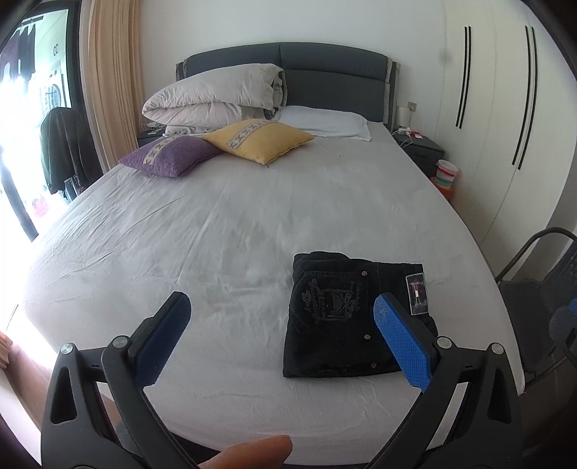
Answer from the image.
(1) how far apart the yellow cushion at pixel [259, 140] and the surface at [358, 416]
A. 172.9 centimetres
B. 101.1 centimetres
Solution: B. 101.1 centimetres
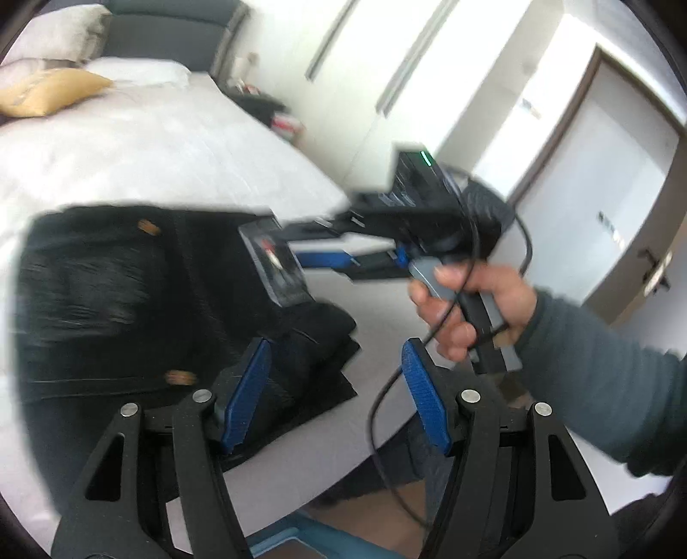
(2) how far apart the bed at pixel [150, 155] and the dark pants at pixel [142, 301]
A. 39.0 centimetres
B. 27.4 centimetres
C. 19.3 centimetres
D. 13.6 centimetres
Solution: A. 39.0 centimetres
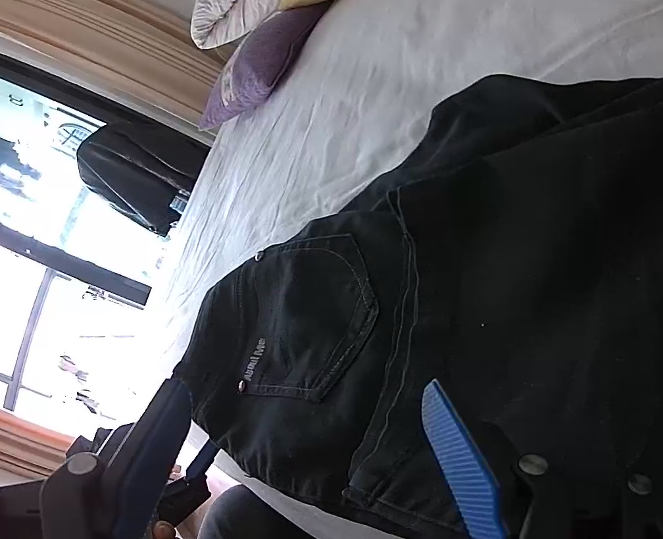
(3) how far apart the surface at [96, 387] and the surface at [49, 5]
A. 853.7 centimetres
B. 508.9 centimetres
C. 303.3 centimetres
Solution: C. 303.3 centimetres
